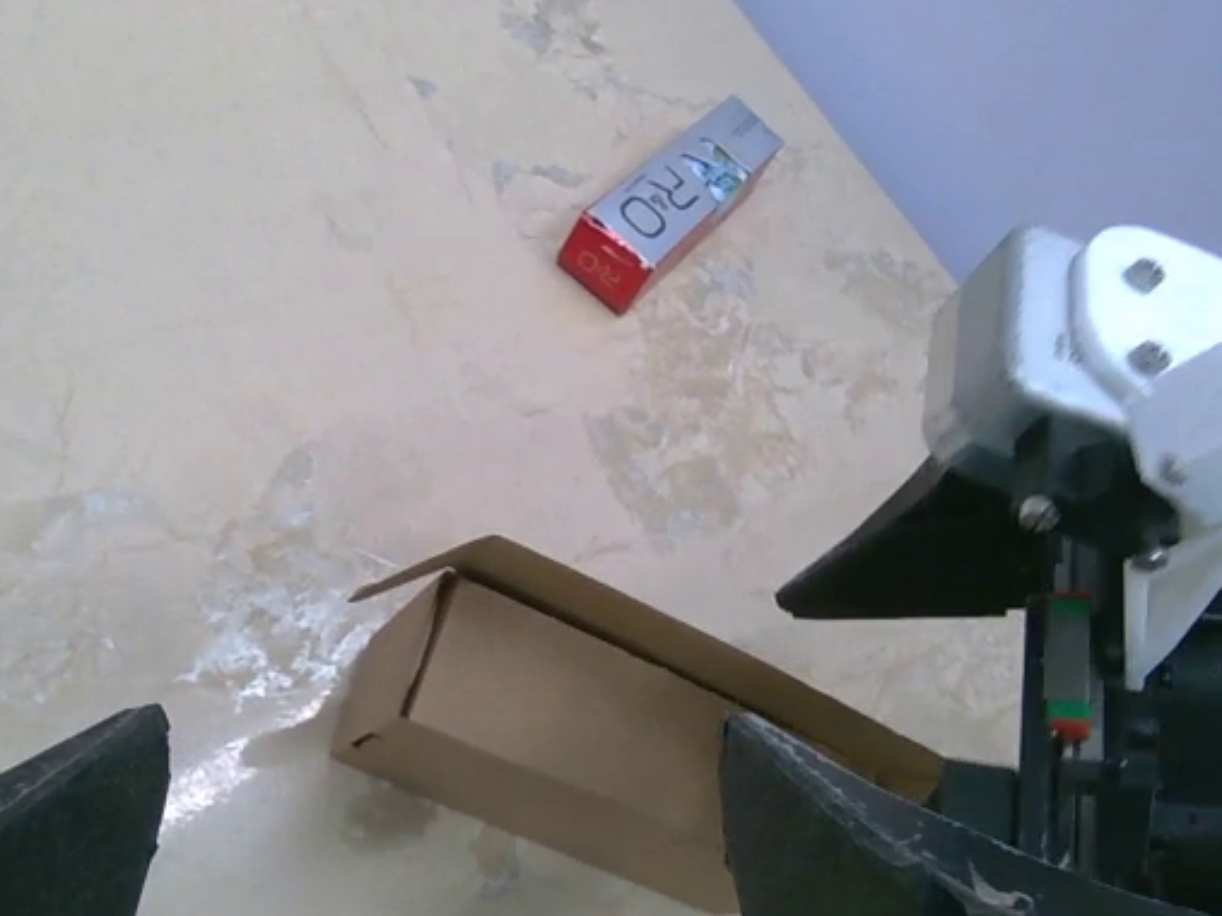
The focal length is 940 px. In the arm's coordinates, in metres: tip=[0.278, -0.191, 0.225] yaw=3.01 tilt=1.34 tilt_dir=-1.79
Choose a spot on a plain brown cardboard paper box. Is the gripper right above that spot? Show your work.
Plain brown cardboard paper box: pixel (531, 697)
Spot straight below the gripper: (234, 906)
Error right in the picture ~ 0.070 m
Error up in the picture ~ 0.054 m
Picture right, in the arm's axes = (cos(yaw), sin(yaw)) = (cos(3.01), sin(3.01)) = (-0.991, 0.131)
Picture up, in the arm's axes = (-sin(yaw), cos(yaw)) = (-0.131, -0.991)
Move = error right * picture right + error up * picture up = 0.070 * (-0.991, 0.131) + 0.054 * (-0.131, -0.991) = (-0.076, -0.044) m
Goal = tip + move = (0.278, -0.191) + (-0.076, -0.044) = (0.202, -0.235) m
Length of the move = sqrt((-0.076)**2 + (-0.044)**2) = 0.088 m
Lined up (within 0.02 m)? 0.088 >= 0.02, so no
